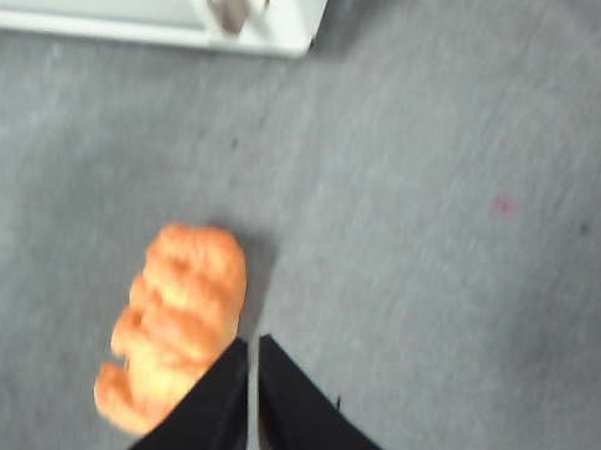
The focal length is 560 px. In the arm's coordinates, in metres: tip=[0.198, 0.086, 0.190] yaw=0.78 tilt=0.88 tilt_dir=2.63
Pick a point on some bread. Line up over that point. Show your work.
Bread: pixel (172, 324)
Spot straight below the gripper: (358, 435)
Error right in the image ≈ -0.083 m
Error up in the image ≈ 0.050 m
Image right, in the arm's axes = (cos(yaw), sin(yaw)) = (cos(0.78), sin(0.78)) = (0.711, 0.703)
Image up, in the arm's axes = (-sin(yaw), cos(yaw)) = (-0.703, 0.711)
Move = error right * image right + error up * image up = -0.083 * (0.711, 0.703) + 0.050 * (-0.703, 0.711) = (-0.094, -0.023) m
New position = tip + move = (0.198, 0.086) + (-0.094, -0.023) = (0.104, 0.063) m
Distance to move = sqrt((-0.094)^2 + (-0.023)^2) = 0.097 m
Already lined up (within 0.02 m)? 0.097 >= 0.02, so no
